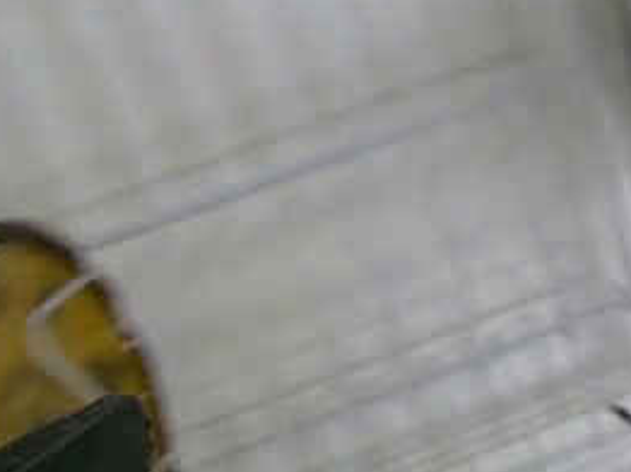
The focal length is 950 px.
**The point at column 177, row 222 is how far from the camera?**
0.426 m

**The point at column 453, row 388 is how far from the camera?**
0.444 m

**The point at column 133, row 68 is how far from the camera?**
0.416 m

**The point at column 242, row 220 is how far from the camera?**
0.428 m

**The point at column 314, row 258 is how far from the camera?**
0.432 m

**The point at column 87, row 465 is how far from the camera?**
0.133 m

